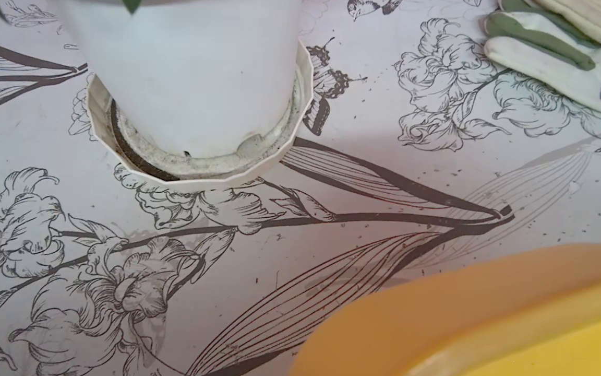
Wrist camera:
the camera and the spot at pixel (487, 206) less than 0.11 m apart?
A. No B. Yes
A
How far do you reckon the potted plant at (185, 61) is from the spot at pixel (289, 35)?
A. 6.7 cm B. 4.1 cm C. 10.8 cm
A
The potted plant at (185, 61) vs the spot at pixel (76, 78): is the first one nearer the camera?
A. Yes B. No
A
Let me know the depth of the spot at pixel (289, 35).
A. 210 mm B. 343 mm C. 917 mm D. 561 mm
A
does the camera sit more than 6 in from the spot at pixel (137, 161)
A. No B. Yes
B
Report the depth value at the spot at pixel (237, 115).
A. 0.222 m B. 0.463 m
A
